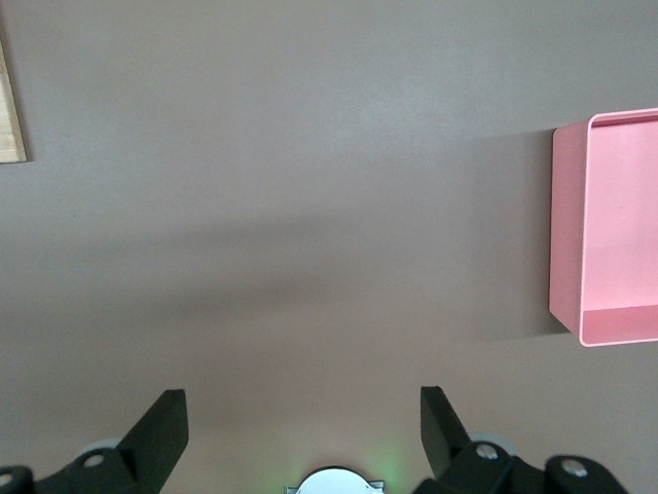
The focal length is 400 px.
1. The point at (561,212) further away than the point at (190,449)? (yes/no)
No.
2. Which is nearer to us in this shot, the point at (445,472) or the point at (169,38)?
The point at (445,472).
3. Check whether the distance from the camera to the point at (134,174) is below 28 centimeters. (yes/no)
No.
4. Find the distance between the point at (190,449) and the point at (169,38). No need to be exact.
69 centimeters.
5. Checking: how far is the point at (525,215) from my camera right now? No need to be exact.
63 centimeters.
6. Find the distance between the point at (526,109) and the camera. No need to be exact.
59 centimeters.
